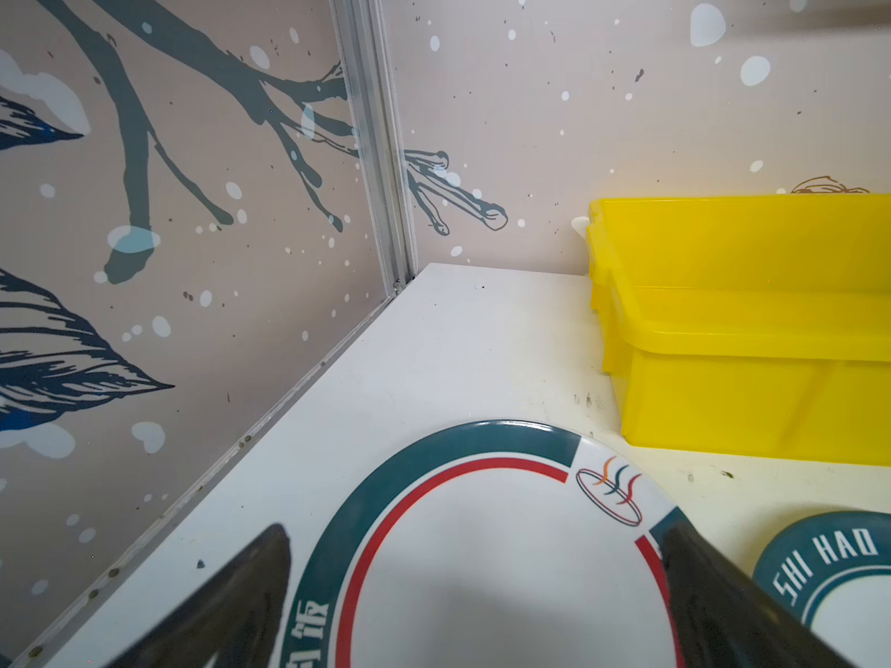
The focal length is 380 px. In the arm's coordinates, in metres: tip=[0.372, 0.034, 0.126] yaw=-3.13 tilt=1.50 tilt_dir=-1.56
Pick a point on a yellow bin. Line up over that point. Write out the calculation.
Yellow bin: at (834, 365)
Going straight down, the gripper lands: below the picture
Error right in the picture ≈ 0.191 m
Error up in the picture ≈ 0.103 m
Picture right, in the arm's axes = (cos(yaw), sin(yaw)) = (cos(-3.13), sin(-3.13)) = (-1.000, -0.012)
Picture up, in the arm's axes = (-sin(yaw), cos(yaw)) = (0.012, -1.000)
Move = error right × picture right + error up × picture up = 0.191 × (-1.000, -0.012) + 0.103 × (0.012, -1.000) = (-0.190, -0.105) m
Target = tip + move = (0.372, 0.034) + (-0.190, -0.105) = (0.182, -0.071) m
Length of the move = √((-0.190)² + (-0.105)²) = 0.217 m
Lined up to begin with (within 0.02 m)? 0.217 ≥ 0.02, so no
